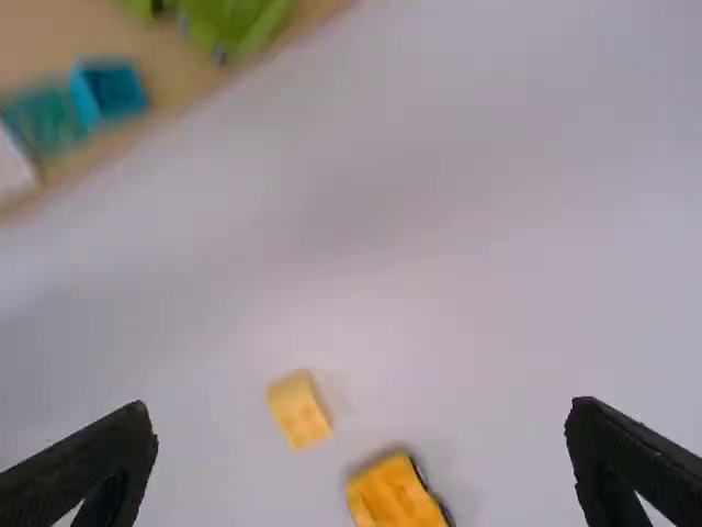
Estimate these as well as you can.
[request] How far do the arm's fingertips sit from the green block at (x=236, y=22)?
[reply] 256 millimetres
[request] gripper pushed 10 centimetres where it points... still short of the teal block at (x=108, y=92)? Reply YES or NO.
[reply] YES
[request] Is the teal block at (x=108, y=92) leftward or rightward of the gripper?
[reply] Left
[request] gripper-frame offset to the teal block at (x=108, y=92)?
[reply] Left by 152 millimetres; up by 55 millimetres; forward by 205 millimetres
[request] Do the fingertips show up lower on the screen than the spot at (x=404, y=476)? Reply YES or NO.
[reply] NO
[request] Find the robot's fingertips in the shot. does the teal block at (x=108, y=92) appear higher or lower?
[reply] Higher
